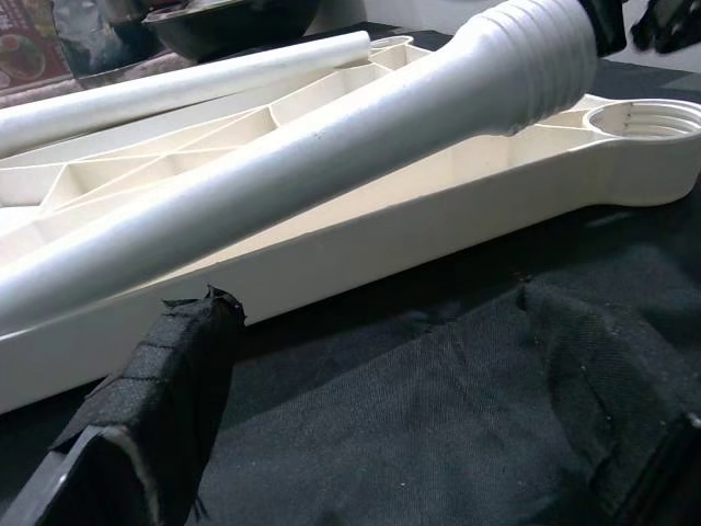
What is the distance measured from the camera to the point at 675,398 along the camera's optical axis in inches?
2.36

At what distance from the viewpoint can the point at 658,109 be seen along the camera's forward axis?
8.29 inches

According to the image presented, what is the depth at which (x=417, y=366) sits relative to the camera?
159 mm

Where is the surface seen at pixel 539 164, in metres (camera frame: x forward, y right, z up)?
(0.189, 0.080, 0.043)

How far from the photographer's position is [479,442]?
131 mm

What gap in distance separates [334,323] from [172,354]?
4.55 inches

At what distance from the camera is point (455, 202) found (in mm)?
188

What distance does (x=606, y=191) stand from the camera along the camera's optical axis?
20.9 cm

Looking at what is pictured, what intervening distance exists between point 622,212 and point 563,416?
0.539 feet

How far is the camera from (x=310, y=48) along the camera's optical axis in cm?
42.1

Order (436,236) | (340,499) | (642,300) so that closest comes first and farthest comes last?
1. (340,499)
2. (642,300)
3. (436,236)

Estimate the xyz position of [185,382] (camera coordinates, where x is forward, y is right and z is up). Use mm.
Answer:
(72, -27, -19)

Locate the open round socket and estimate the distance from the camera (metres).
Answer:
(645, 118), 0.216 metres

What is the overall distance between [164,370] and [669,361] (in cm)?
7.5

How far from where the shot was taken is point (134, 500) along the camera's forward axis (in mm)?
64

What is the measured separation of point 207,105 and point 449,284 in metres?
0.320

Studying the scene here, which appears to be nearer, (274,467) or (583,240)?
(274,467)

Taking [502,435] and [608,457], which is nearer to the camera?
[608,457]
